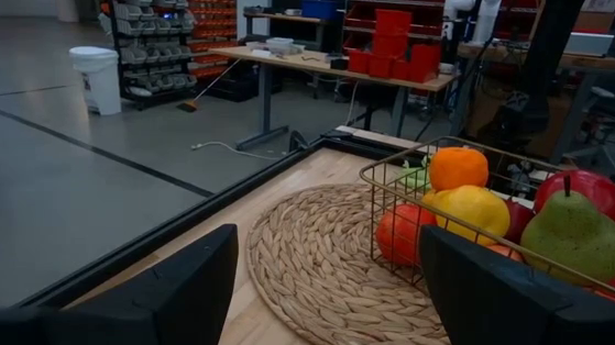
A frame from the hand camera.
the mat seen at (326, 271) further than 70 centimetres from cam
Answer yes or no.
no

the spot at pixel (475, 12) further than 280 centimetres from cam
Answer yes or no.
no

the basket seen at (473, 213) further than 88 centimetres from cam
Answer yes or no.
no

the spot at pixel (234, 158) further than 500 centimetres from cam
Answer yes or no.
no

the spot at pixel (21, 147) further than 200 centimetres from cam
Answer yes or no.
yes

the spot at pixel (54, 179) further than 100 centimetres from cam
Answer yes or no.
yes

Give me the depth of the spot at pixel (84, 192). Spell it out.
two hundred twenty-four centimetres

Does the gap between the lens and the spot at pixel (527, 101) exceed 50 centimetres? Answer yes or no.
yes

